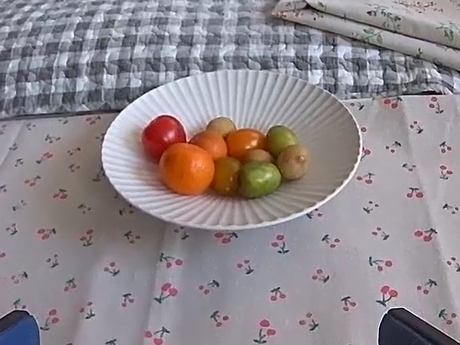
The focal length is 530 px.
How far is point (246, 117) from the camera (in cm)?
49.4
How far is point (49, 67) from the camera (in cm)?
57.0
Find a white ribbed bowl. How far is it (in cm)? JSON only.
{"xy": [258, 99], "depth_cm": 50.0}
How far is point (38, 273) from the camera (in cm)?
40.1
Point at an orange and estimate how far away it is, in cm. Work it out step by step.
Location: (187, 166)
Endpoints: (160, 168), (214, 168)
Apparent size = 214 − 160 = 54 px
True size ≈ 4.2 cm
Distance = focal length × true size / apparent size = 530 × 4.2 / 54 = 41.2 cm
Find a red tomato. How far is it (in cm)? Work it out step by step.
Location: (164, 131)
Endpoints: (143, 148), (180, 122)
Apparent size = √((180 − 143)² + (148 − 122)²) = 45 px
True size ≈ 3.7 cm
Distance = focal length × true size / apparent size = 530 × 3.7 / 45 = 43.6 cm
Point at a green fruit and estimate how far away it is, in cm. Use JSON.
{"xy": [258, 175], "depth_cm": 40.4}
